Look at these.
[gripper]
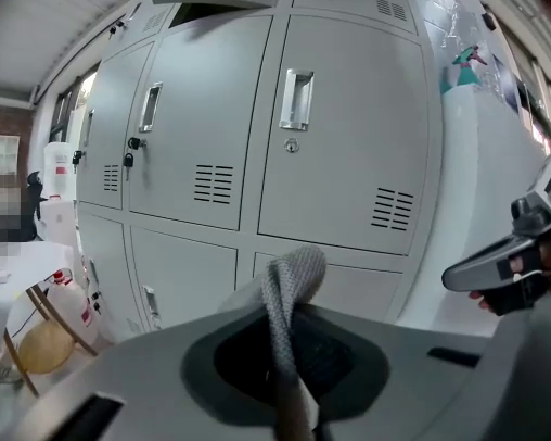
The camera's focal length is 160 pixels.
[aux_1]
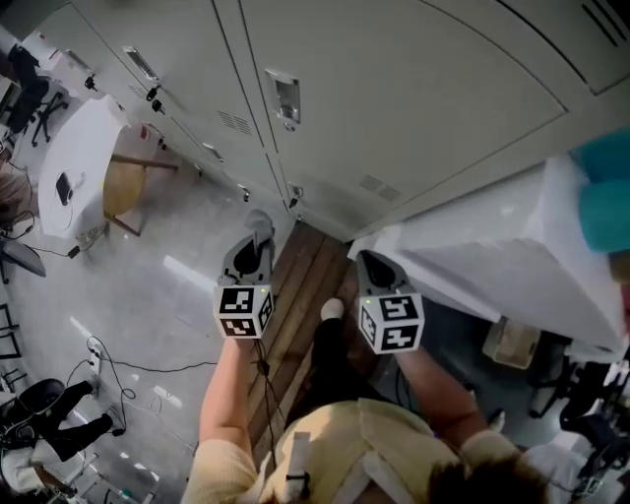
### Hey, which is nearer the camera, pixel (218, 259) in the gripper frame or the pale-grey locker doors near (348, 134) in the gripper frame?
The pale-grey locker doors near (348, 134) in the gripper frame.

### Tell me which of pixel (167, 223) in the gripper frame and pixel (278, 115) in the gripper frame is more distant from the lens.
Pixel (167, 223) in the gripper frame.

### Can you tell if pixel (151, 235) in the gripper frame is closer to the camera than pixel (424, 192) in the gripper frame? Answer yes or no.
No.

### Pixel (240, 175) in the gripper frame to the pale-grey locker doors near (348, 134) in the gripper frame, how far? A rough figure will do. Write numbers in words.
Seventeen centimetres.

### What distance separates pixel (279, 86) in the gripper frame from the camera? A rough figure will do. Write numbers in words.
Twenty-two centimetres.

